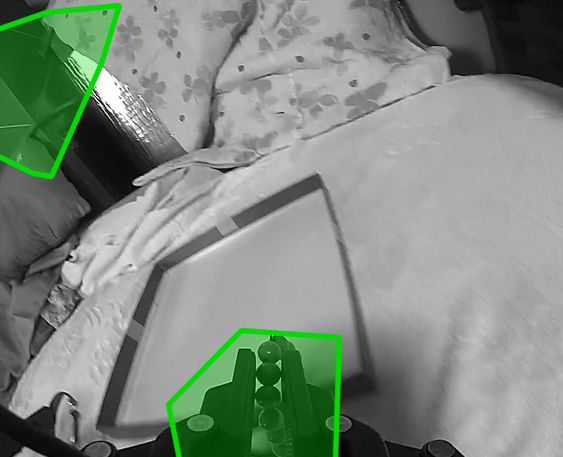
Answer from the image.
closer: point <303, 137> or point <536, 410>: point <536, 410>
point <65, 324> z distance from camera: 615 millimetres
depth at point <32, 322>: 629 millimetres
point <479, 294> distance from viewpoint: 204 millimetres
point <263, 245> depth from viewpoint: 385 millimetres
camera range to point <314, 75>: 720 millimetres
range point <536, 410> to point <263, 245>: 318 millimetres
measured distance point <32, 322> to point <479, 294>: 881 millimetres
